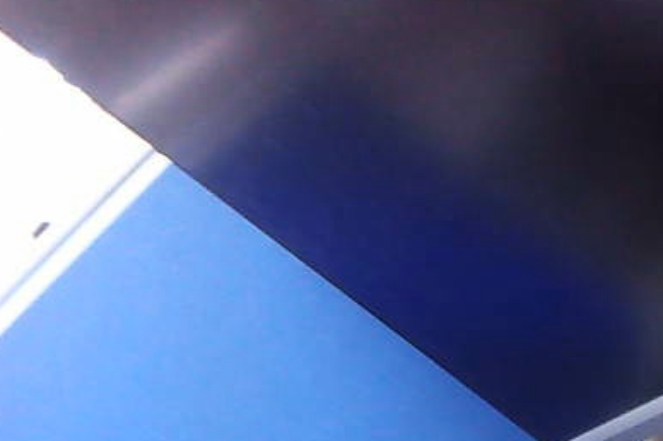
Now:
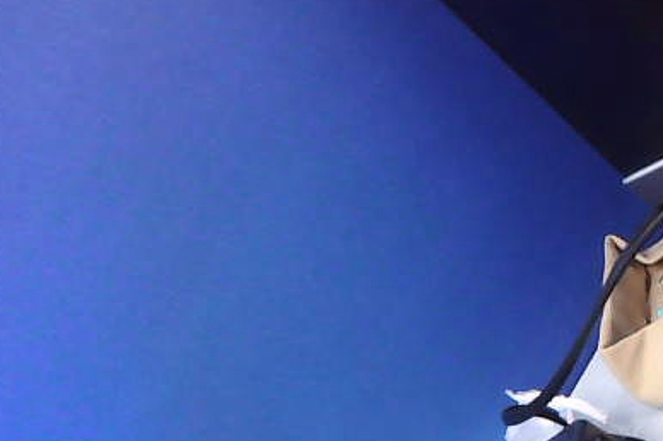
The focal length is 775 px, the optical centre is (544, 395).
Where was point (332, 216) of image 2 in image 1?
out of view
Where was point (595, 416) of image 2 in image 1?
out of view
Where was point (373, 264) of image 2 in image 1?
out of view
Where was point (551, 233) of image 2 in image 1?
out of view
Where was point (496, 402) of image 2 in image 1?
out of view
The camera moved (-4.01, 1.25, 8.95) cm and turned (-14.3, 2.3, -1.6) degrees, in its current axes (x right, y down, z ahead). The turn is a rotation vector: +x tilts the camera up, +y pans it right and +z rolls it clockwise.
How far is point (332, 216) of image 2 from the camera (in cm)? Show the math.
Match in image 1: out of view, so can't triangulate
Depth by eye: about 47.6 cm
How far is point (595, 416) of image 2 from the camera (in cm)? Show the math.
Match in image 1: out of view, so can't triangulate
Depth by eye: about 44.8 cm
